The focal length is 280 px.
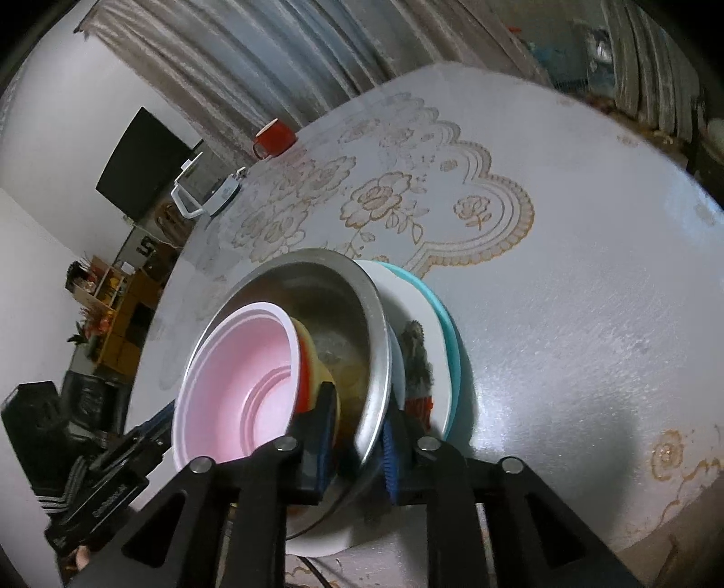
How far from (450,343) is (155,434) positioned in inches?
7.75

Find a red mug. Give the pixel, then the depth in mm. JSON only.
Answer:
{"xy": [274, 136], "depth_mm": 598}

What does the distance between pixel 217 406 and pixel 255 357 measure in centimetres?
4.8

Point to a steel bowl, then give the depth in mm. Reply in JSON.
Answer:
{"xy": [362, 312], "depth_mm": 128}

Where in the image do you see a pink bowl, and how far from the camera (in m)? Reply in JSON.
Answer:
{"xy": [235, 380], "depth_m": 0.180}

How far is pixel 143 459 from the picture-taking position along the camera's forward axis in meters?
0.12

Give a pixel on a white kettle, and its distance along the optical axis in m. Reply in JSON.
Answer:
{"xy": [204, 190], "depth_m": 0.632}

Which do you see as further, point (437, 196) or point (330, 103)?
point (330, 103)

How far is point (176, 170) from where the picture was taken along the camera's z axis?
5.429 feet

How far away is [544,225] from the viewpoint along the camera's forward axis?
0.534 ft

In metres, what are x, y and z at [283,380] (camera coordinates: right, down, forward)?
(-0.048, 0.042, 0.177)

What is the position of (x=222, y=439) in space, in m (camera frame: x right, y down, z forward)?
(-0.094, 0.087, 0.166)

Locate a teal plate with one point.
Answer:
[448,326]

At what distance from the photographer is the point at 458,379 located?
0.14 metres

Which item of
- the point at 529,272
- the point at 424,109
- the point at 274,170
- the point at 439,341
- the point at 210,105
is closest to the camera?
the point at 439,341

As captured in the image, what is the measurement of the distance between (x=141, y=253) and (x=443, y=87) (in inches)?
119.48

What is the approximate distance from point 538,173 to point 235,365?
0.29m

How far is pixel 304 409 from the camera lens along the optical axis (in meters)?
0.11

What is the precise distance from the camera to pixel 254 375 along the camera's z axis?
0.594 feet

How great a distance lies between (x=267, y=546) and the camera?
4.0cm

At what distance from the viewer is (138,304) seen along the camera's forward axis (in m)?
2.32

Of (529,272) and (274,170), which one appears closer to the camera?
(529,272)

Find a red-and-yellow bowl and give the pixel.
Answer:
(312, 358)
